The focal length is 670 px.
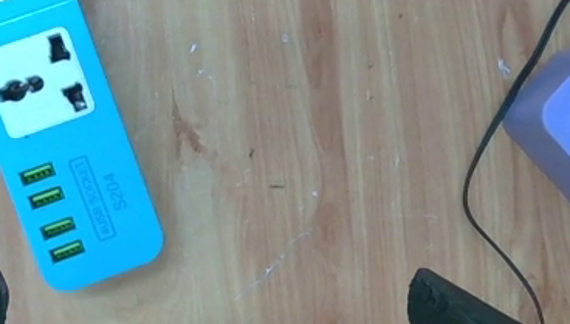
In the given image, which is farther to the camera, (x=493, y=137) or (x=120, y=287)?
(x=493, y=137)

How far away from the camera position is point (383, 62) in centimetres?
30.5

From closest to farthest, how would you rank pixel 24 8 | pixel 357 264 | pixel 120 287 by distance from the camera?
pixel 24 8 → pixel 120 287 → pixel 357 264

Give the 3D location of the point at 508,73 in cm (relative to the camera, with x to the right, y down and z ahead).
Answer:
(10.2, -4.0, 31.9)

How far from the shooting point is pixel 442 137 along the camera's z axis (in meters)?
0.312

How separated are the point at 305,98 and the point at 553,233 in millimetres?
136

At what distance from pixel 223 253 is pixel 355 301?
65 mm

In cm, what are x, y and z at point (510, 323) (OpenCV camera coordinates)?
(3.7, 2.6, 11.1)

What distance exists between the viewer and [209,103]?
28.8cm

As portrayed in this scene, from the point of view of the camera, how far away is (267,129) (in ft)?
0.963

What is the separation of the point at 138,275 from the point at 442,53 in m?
0.168

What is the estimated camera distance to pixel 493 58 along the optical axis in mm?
317

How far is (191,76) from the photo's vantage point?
11.26 inches

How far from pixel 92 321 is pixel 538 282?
20.8 centimetres

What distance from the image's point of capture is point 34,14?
24.2 cm

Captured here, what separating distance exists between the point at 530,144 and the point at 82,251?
202mm

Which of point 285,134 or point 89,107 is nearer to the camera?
point 89,107

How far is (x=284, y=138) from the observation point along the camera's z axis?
29.5 cm

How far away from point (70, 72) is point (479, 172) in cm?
18.8

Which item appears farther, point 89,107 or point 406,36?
point 406,36

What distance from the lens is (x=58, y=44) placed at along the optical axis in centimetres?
24.4

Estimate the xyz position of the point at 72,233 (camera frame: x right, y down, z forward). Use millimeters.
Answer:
(-81, 27, 245)

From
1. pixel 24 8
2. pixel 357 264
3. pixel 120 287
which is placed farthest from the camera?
pixel 357 264
